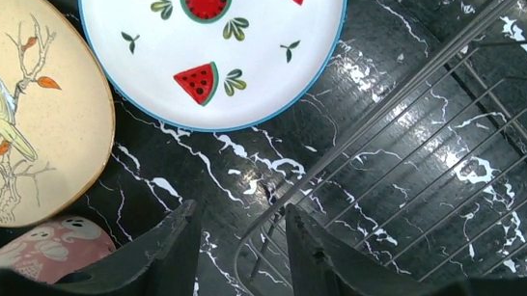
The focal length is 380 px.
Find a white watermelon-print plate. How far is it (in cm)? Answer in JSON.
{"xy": [211, 22], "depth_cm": 29.9}
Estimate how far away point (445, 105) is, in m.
0.306
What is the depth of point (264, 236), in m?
0.342
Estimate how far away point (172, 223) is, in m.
0.115
